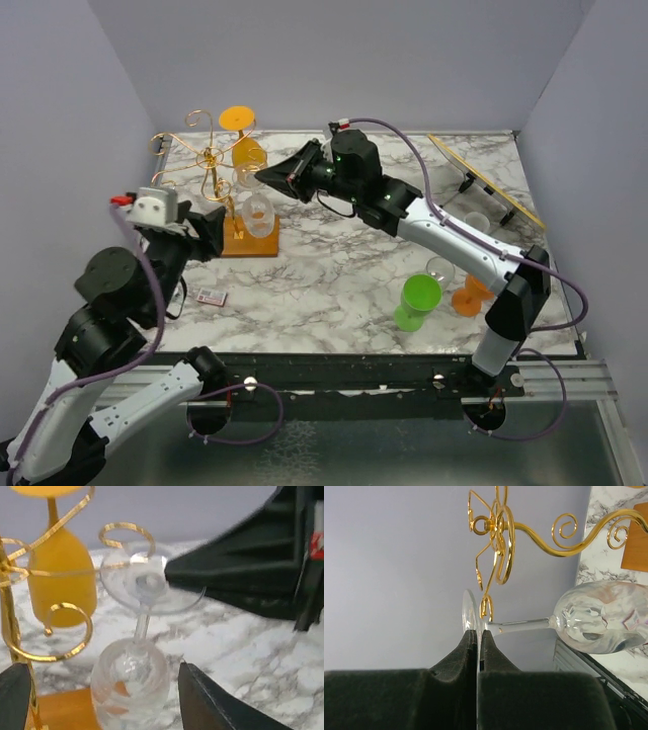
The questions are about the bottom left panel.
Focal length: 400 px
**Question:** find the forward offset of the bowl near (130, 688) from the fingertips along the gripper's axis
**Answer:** 7.9 centimetres

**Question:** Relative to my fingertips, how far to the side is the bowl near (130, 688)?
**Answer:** 1.2 centimetres right

